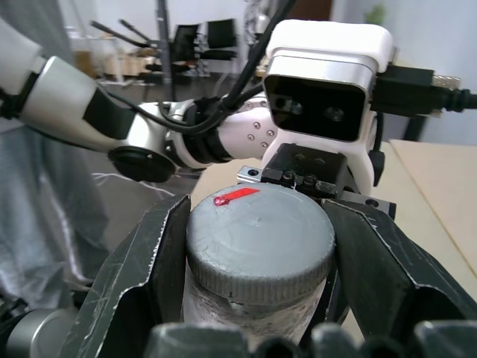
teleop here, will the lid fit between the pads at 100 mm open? yes
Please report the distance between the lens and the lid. 80 mm
